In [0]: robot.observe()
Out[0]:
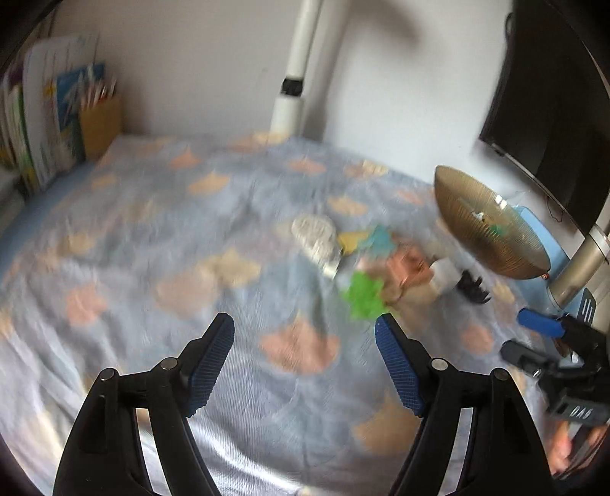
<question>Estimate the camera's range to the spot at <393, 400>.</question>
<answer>137 mm</answer>
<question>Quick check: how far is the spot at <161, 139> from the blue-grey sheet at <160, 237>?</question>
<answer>245 mm</answer>
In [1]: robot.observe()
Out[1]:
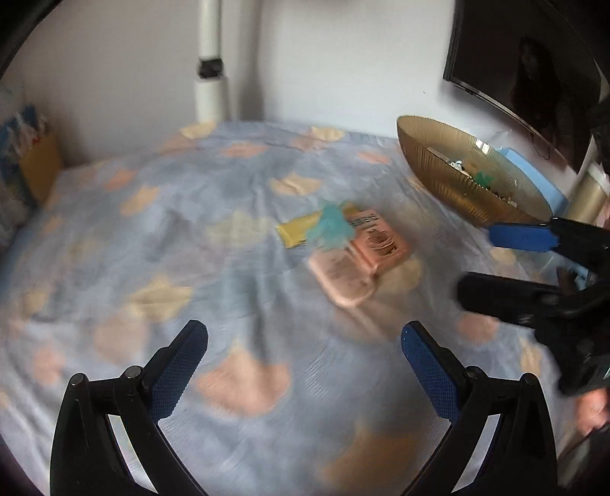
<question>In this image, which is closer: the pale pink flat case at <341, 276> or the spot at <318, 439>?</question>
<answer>the spot at <318, 439></answer>
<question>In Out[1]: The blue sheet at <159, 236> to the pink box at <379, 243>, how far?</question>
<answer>191 mm</answer>
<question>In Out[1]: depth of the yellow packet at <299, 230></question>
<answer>191 mm</answer>
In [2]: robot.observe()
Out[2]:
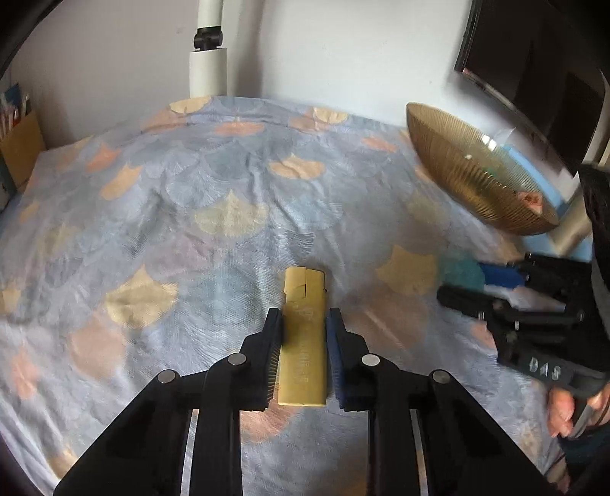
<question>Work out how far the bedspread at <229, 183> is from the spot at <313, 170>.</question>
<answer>85 mm</answer>
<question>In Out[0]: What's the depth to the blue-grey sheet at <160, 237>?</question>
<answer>202 mm</answer>
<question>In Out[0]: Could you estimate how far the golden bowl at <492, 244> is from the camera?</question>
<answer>213 mm</answer>
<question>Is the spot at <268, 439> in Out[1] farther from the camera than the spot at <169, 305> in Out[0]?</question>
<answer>nope</answer>
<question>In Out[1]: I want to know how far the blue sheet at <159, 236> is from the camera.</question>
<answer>187 mm</answer>
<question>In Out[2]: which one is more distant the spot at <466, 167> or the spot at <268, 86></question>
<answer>the spot at <268, 86></answer>
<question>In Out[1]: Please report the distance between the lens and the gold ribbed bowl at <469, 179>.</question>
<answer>167 mm</answer>
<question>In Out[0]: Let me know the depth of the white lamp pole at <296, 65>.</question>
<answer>252 mm</answer>
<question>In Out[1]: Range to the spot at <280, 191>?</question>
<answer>244 mm</answer>
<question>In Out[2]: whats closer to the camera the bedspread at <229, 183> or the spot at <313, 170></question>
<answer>the bedspread at <229, 183></answer>
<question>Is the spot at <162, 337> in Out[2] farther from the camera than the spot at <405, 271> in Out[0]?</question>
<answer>nope</answer>
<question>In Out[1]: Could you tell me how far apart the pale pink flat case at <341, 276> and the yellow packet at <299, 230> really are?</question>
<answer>53 mm</answer>
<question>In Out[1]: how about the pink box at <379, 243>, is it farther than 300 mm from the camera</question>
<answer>nope</answer>
